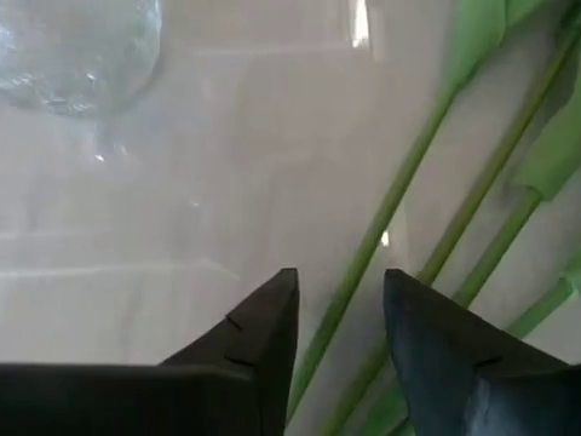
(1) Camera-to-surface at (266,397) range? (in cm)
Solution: 6.4 cm
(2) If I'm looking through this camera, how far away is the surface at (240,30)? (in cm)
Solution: 14.4 cm
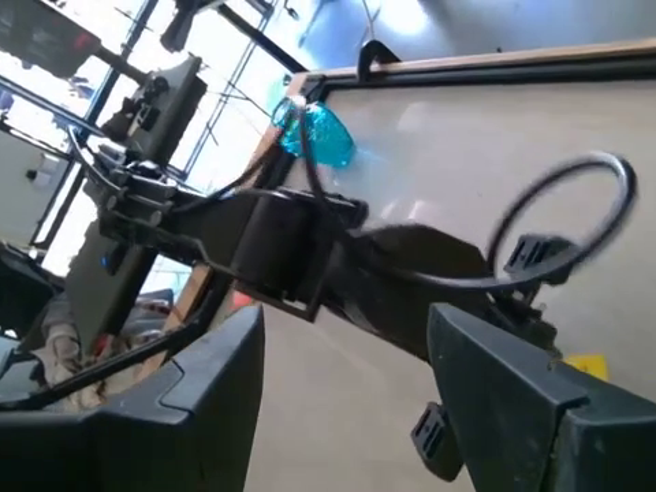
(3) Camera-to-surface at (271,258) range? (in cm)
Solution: 27.8 cm
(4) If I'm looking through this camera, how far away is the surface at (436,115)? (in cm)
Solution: 58.1 cm
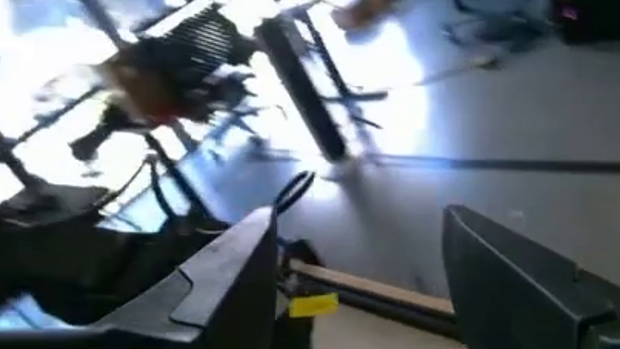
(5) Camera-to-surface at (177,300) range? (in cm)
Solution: 6.6 cm
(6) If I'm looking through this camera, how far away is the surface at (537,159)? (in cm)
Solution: 208.1 cm
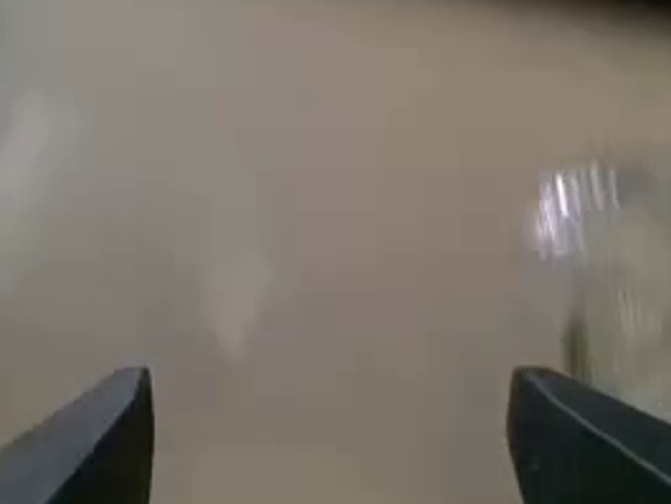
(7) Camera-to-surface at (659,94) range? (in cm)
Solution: 37.6 cm
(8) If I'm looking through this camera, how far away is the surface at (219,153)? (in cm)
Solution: 43.3 cm
